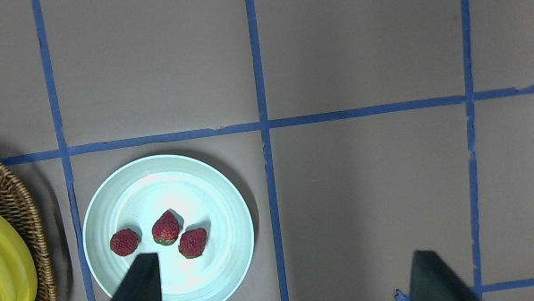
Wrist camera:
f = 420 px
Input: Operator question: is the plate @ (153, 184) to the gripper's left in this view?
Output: yep
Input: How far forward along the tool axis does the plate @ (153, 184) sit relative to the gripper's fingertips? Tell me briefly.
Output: I'd say 0.322m.
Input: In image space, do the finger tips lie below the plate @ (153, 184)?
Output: Yep.
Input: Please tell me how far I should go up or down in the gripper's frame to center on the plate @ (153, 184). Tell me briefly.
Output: It's 0.054m down.
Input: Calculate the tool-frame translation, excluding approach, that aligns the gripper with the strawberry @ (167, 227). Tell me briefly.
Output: You'd move 0.117m left and 0.099m down.
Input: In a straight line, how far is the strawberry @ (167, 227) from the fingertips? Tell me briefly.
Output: 0.336m from the fingertips.
